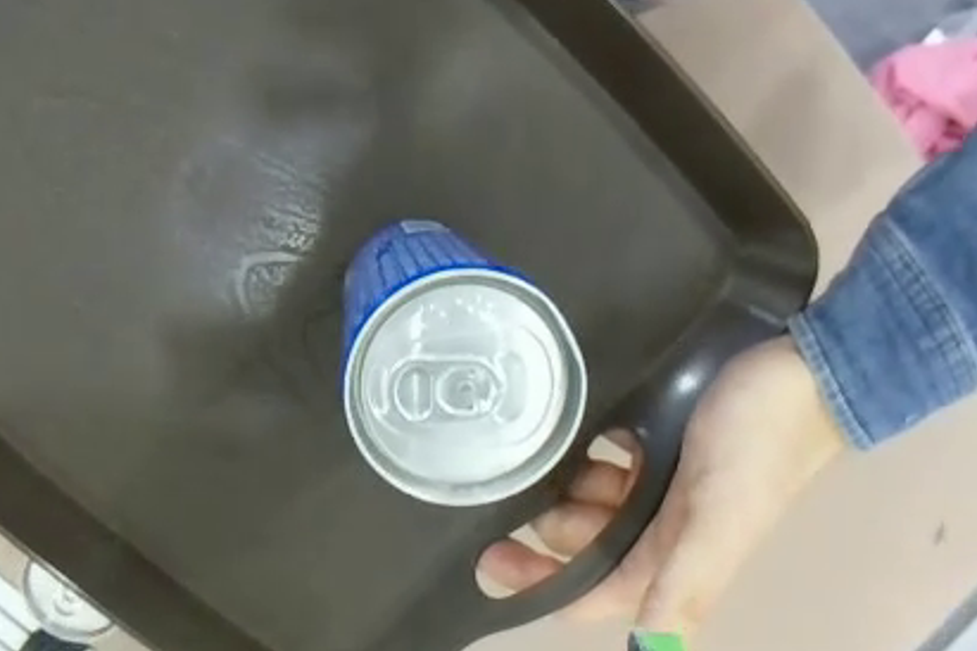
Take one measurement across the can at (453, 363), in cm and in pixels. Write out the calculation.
Actual size ~ 5.1 cm
Opposite edges: (343, 363), (583, 363)
Size in pixels = 583 - 343 = 240 px
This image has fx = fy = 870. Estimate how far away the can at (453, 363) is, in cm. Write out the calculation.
Depth = focal length * actual size / size in pixels = 870 * 5.1 / 240 = 18.5 cm
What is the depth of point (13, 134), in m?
0.277
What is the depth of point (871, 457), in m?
0.535
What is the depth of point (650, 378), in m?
0.336
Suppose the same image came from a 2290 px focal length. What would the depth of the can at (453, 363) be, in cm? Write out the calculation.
Depth = focal length * actual size / size in pixels = 2290 * 5.1 / 240 = 48.7 cm
